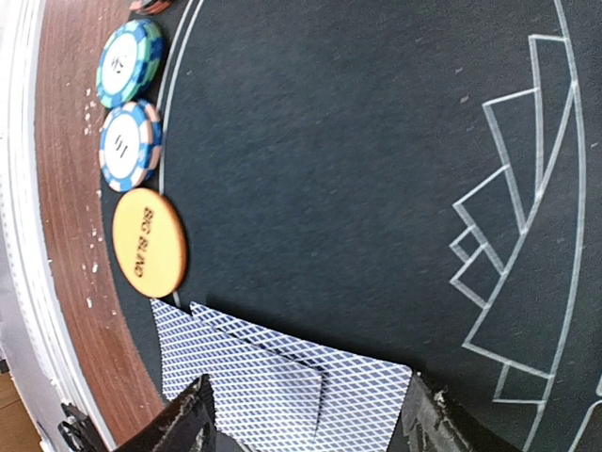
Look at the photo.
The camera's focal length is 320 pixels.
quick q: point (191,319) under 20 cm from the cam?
yes
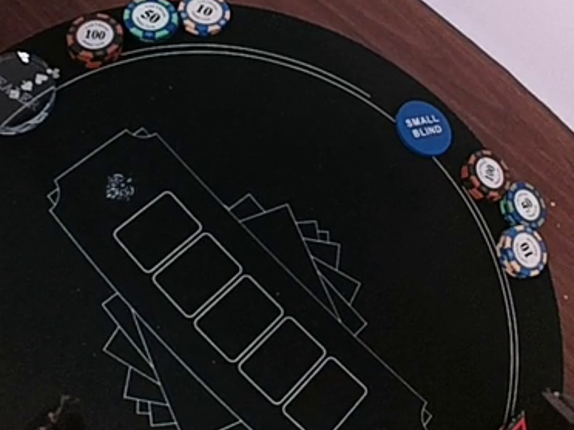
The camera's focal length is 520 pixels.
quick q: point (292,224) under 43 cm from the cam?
yes
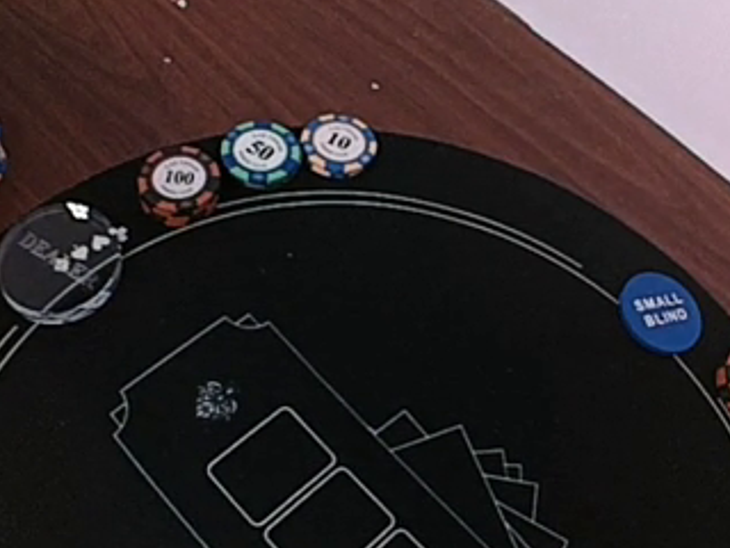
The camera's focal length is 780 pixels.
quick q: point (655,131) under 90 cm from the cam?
yes
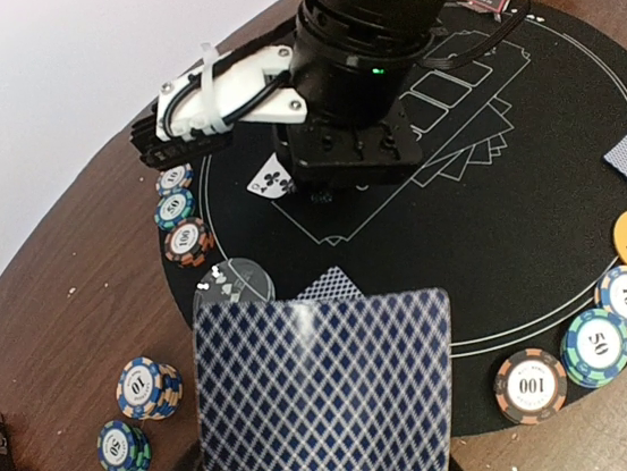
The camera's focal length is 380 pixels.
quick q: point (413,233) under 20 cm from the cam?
no
